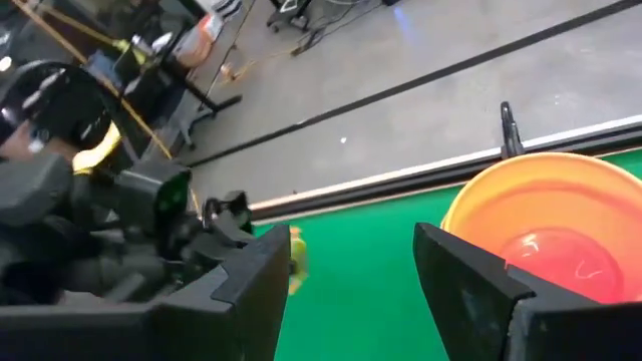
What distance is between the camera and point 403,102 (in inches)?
75.50

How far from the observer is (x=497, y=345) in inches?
2.51

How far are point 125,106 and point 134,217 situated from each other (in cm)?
243.7

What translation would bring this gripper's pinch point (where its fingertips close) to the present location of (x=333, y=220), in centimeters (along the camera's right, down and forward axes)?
(0.0, 4.7, 43.7)

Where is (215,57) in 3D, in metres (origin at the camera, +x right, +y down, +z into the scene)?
(-1.568, -1.723, 4.528)

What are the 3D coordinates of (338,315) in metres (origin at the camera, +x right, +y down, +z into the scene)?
(0.016, 0.185, 0.446)

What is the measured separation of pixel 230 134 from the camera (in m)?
2.98

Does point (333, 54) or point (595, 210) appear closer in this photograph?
point (595, 210)

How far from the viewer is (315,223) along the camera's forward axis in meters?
0.57

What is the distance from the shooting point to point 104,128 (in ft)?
6.98

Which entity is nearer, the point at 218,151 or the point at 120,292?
the point at 120,292

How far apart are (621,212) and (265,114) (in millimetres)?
2749

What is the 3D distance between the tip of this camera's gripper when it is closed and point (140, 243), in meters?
0.22

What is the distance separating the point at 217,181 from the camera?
8.707ft

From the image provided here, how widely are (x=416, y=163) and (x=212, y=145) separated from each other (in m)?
2.14

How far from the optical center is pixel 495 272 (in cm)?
7.0

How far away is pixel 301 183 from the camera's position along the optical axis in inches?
80.48

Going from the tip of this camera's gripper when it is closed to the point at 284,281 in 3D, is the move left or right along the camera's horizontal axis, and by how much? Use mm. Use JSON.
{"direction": "left", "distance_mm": 23}

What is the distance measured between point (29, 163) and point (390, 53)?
7.622 ft

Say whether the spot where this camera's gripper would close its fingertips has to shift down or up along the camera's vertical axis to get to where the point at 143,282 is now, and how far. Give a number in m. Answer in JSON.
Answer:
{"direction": "down", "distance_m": 0.057}

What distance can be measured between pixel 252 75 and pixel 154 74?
3.338 ft

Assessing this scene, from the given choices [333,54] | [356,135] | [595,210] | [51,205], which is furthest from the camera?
[333,54]

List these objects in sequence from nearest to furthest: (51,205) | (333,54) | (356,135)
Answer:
(51,205), (356,135), (333,54)

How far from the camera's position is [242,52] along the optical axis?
4.08 m

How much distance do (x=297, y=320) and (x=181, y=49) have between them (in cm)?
495.6

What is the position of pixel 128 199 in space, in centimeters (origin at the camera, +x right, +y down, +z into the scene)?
(-15.0, 1.4, 24.3)

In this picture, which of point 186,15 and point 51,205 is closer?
point 51,205
